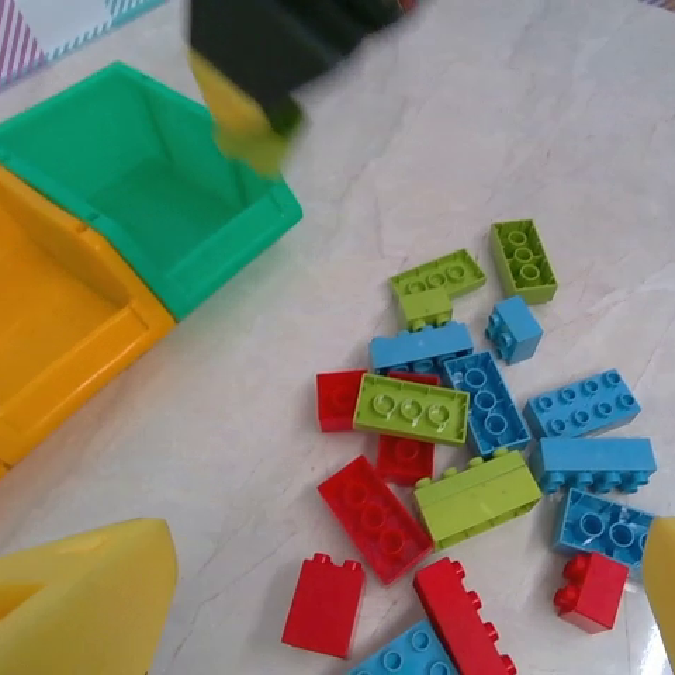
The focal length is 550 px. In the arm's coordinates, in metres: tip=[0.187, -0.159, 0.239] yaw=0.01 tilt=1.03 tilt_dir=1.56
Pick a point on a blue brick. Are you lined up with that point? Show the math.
Blue brick: at (595, 404)
Spot straight below the gripper: (397, 646)
Error right in the picture ≈ 0.121 m
Error up in the picture ≈ 0.130 m
Picture right, in the arm's axes = (cos(yaw), sin(yaw)) = (cos(0.01), sin(0.01)) = (1.000, 0.010)
Picture up, in the arm's axes = (-sin(yaw), cos(yaw)) = (-0.010, 1.000)
Move = error right × picture right + error up × picture up = 0.121 × (1.000, 0.010) + 0.130 × (-0.010, 1.000) = (0.120, 0.131) m
Target = tip + move = (0.187, -0.159) + (0.120, 0.131) = (0.307, -0.028) m
Distance to move = √(0.120² + 0.131²) = 0.178 m
Lined up (within 0.02 m)? 0.178 ≥ 0.02, so no
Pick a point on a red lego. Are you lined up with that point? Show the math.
Red lego: at (325, 603)
Spot straight below the gripper: (397, 646)
Error right in the picture ≈ -0.035 m
Error up in the picture ≈ 0.017 m
Picture right, in the arm's axes = (cos(yaw), sin(yaw)) = (cos(0.01), sin(0.01)) = (1.000, 0.010)
Picture up, in the arm's axes = (-sin(yaw), cos(yaw)) = (-0.010, 1.000)
Move = error right × picture right + error up × picture up = -0.035 × (1.000, 0.010) + 0.017 × (-0.010, 1.000) = (-0.035, 0.017) m
Target = tip + move = (0.187, -0.159) + (-0.035, 0.017) = (0.152, -0.142) m
Distance to move = √((-0.035)² + 0.017²) = 0.039 m
Lined up (within 0.02 m)? 0.039 ≥ 0.02, so no
